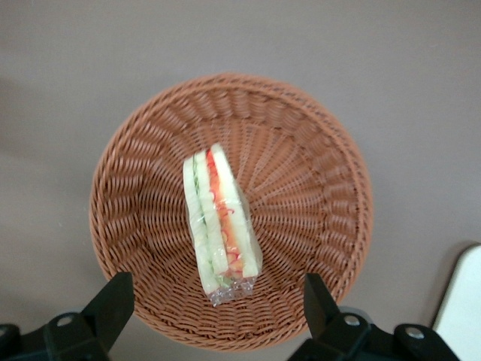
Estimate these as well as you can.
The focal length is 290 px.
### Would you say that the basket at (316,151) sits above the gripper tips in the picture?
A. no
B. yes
B

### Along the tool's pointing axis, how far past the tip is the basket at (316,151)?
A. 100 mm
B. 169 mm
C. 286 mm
B

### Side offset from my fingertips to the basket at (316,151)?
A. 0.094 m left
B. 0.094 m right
B

